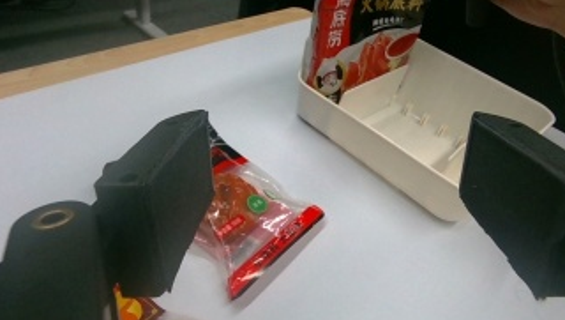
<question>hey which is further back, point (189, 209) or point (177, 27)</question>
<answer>Point (177, 27)</answer>
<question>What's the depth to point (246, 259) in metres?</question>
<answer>0.280m</answer>
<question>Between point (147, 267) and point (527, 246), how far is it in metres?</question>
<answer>0.080m</answer>
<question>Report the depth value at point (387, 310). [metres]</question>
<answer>0.278m</answer>
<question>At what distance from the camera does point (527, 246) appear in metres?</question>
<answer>0.081m</answer>
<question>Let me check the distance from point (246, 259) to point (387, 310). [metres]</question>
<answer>0.110m</answer>
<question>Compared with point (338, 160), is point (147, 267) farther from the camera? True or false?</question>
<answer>False</answer>
